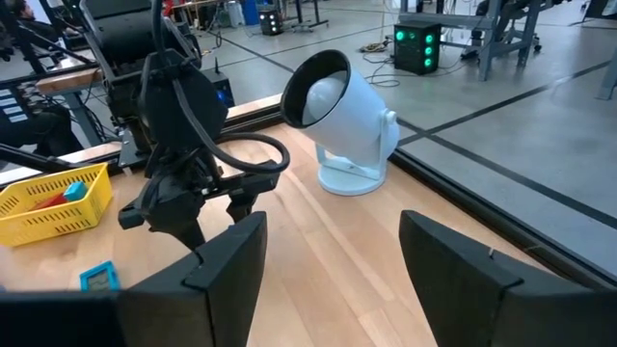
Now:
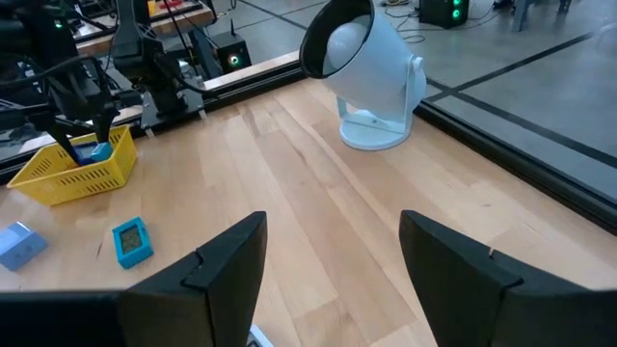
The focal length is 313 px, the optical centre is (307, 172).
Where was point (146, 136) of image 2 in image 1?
[123, 174]
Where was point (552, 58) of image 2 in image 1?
[515, 106]
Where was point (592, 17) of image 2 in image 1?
[546, 72]
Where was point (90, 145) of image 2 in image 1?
[62, 183]
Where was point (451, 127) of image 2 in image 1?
[423, 175]
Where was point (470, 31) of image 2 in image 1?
[441, 78]
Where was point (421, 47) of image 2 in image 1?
[397, 91]
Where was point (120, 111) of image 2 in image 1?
[98, 147]
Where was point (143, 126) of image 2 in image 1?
[120, 164]
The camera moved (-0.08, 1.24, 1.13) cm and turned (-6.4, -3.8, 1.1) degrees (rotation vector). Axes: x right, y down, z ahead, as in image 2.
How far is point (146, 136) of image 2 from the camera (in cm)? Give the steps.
Same point in image 1: (123, 174)
Lens distortion: small
Without the rotation = (123, 174) rotated by (6.4, 3.8, -1.1) degrees = (149, 143)
Disparity in y = 143 - 136 = 7 px, too small to triangulate
Depth by eye: about 61.0 cm
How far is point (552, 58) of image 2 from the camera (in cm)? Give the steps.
Same point in image 1: (515, 106)
Lens distortion: small
Without the rotation = (515, 106) rotated by (6.4, 3.8, -1.1) degrees = (552, 60)
Disparity in y = 60 - 58 = 2 px, too small to triangulate
Depth by eye: about 227.5 cm
